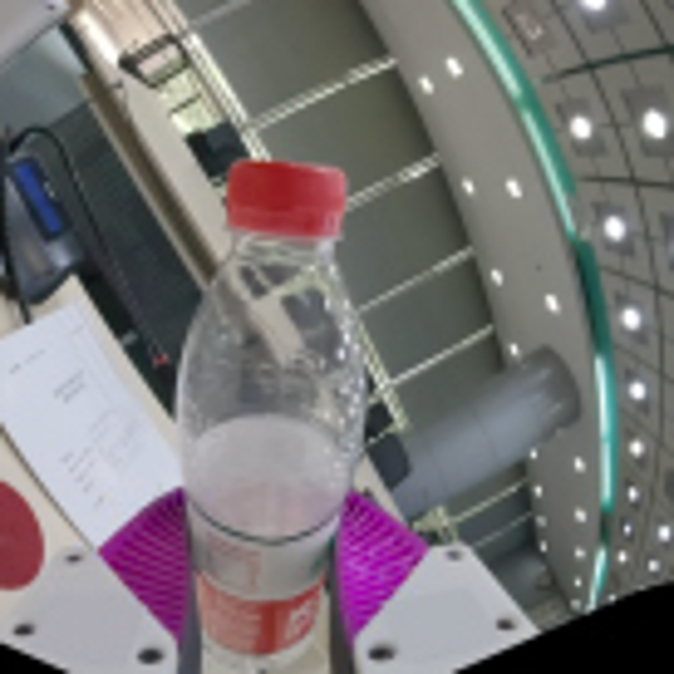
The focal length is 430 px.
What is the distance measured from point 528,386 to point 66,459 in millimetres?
4638

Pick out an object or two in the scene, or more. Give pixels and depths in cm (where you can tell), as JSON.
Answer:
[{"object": "bottle", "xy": [277, 415]}, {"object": "red cap", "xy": [292, 199]}, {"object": "white sheet", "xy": [95, 415], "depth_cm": 39.2}]

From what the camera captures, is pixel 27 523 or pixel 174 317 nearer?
pixel 27 523

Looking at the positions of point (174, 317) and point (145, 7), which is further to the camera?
point (145, 7)

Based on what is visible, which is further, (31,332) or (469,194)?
(469,194)

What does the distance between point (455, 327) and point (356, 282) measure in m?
1.591

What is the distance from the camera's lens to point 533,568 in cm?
714.1

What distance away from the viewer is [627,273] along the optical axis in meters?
2.552

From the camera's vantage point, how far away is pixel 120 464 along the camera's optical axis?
0.396 m

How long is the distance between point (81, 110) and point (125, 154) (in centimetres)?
39.5

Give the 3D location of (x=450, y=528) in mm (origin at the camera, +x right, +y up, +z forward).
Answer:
(2337, -3713, 7629)

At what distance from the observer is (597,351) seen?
11.395ft

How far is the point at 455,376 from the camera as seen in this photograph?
6186 mm

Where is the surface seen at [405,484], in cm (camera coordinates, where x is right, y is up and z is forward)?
(75.1, -151.4, 424.4)

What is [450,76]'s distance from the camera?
3327 mm

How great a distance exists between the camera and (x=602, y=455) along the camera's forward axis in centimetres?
400.2

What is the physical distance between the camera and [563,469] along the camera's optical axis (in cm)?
536.3

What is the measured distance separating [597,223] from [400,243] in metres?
2.811
